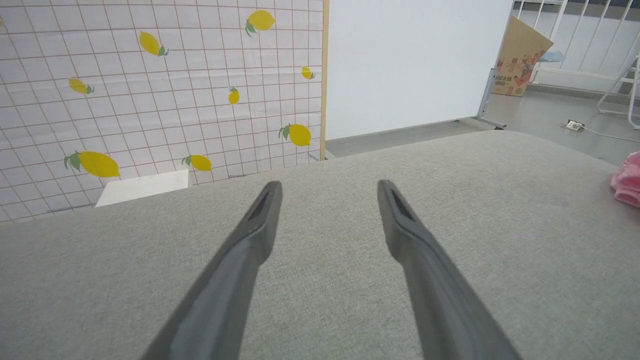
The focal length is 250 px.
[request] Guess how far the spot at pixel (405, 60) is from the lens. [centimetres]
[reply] 104.1 cm.
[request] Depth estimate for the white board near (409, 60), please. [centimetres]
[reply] 104.9 cm.
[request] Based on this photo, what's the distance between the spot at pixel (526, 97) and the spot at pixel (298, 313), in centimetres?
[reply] 271.4 cm.
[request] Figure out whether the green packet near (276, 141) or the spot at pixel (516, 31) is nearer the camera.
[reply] No green packet in view.
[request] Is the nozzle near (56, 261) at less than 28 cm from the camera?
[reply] Not found.
